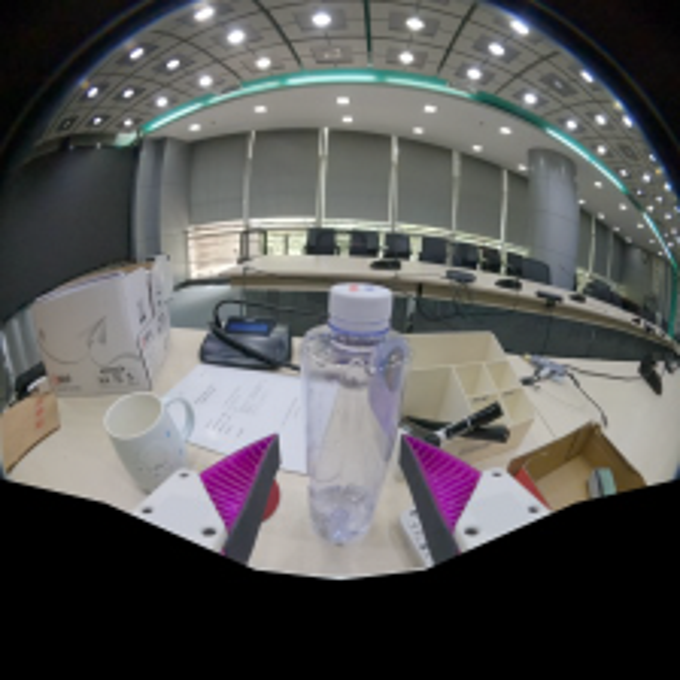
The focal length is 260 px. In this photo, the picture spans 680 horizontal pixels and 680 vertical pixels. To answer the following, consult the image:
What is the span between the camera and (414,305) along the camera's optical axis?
6.170ft

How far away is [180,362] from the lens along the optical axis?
49.7 cm

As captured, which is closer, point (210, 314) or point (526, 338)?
point (526, 338)

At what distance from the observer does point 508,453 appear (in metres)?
0.301

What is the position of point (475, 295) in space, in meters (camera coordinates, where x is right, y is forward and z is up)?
(0.835, 1.500, 0.266)

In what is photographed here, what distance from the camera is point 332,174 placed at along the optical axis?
165.12 inches

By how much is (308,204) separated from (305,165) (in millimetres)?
798

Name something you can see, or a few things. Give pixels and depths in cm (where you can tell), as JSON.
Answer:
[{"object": "clear plastic water bottle", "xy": [353, 380]}, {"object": "white mug", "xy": [144, 435], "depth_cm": 18.5}, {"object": "table", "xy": [305, 541], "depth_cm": 20.0}, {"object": "white cardboard box", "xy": [107, 323]}, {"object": "open brown box", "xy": [578, 462]}]

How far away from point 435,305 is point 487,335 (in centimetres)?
154.0

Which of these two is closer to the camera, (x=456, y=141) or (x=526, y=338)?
(x=526, y=338)

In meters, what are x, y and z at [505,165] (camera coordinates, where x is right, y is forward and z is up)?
(3.516, 3.875, 3.716)

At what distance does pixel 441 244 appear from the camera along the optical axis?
4.406 meters

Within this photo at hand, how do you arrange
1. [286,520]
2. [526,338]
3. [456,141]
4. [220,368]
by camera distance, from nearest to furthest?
[286,520] < [220,368] < [526,338] < [456,141]

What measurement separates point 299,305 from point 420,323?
90.5 centimetres

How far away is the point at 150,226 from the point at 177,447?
4.774m

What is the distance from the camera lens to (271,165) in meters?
4.011

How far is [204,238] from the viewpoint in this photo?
4.421 metres

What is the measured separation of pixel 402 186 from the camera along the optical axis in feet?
14.248
